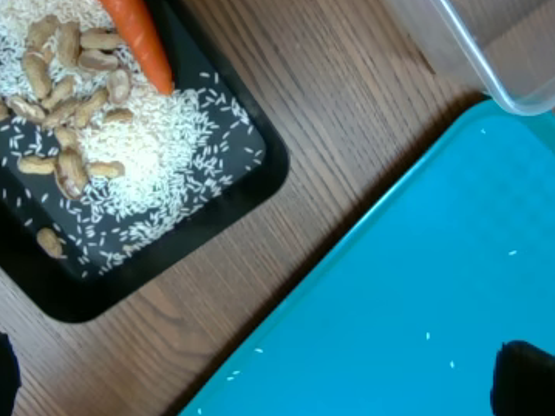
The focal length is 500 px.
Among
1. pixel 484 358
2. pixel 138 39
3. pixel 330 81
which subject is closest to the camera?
pixel 138 39

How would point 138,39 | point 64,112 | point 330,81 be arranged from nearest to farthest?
point 138,39
point 64,112
point 330,81

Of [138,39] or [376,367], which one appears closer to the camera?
[138,39]

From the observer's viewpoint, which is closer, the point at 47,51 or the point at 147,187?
the point at 47,51

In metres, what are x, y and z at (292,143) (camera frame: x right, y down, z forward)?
(0.010, -0.045, 0.345)

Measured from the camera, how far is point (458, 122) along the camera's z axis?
1.132ft

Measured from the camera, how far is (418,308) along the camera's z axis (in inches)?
15.68

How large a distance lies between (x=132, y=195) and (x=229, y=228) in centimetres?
7.1

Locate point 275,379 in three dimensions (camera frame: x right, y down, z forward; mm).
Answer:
(-2, 135, 403)

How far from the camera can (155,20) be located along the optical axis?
30.5 centimetres

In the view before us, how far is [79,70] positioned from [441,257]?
11.34 inches

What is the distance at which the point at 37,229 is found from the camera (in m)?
0.34

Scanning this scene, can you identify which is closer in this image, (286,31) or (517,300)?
(286,31)

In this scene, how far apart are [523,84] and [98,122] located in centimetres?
25.1

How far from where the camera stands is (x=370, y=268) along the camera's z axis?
15.02 inches

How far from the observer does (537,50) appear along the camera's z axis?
0.30m

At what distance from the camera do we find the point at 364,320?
1.298 ft

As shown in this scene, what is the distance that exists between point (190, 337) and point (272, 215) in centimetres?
11.4

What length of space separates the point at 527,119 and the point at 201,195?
23.5cm

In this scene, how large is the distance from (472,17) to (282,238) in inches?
7.79

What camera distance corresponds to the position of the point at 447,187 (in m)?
0.37

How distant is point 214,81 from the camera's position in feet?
1.05

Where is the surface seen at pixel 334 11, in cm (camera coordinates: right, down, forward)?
(3.7, -12.7, 32.0)
